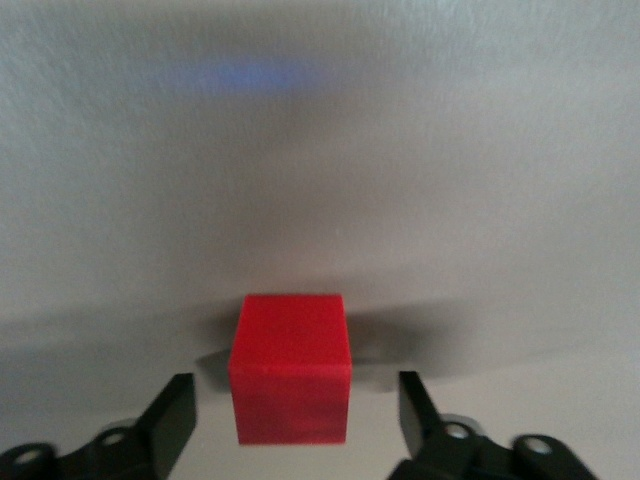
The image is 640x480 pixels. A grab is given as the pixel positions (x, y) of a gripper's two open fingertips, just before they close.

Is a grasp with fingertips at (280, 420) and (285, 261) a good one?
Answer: Yes

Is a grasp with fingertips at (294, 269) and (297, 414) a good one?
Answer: Yes

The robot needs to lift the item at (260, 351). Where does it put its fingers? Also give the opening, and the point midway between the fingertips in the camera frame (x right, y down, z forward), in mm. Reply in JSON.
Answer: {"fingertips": [[211, 353], [371, 349]], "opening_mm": 58, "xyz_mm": [-11, 40, 141]}

